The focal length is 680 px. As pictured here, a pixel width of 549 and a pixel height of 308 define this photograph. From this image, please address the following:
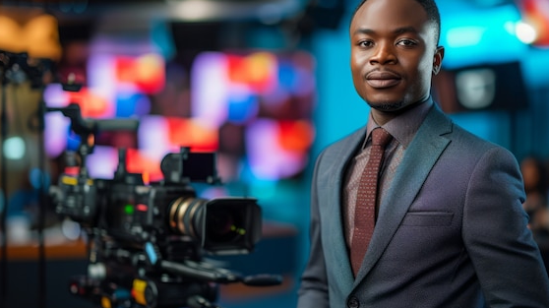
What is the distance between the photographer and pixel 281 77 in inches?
330

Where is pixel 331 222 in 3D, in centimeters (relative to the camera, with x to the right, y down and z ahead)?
(11, 14, 136)

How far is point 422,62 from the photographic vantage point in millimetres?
1249

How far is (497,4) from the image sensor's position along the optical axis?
540 cm

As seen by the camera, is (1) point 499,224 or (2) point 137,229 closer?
(1) point 499,224

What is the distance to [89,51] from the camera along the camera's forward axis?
8.12 meters

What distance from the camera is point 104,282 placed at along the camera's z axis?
2.33m

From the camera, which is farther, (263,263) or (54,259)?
(263,263)

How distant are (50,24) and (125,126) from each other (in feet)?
18.8

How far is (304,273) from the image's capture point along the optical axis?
151cm

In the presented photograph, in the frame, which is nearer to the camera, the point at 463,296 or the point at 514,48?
the point at 463,296

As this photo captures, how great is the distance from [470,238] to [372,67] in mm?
355

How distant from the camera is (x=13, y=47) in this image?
737 centimetres

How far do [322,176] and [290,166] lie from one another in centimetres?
704

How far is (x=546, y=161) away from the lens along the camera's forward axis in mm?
5484

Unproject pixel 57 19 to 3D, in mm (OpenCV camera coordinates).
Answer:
(-2401, -1491, 7579)

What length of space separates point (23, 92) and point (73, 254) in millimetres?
2524

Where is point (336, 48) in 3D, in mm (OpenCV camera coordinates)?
(557, -938, 6082)

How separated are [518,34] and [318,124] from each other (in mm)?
1931

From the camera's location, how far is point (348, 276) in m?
1.30

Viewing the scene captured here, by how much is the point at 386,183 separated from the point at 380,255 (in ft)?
0.48

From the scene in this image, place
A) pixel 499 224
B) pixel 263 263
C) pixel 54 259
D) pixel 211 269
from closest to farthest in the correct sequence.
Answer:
pixel 499 224, pixel 211 269, pixel 54 259, pixel 263 263

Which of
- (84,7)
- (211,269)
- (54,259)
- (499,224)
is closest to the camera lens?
(499,224)
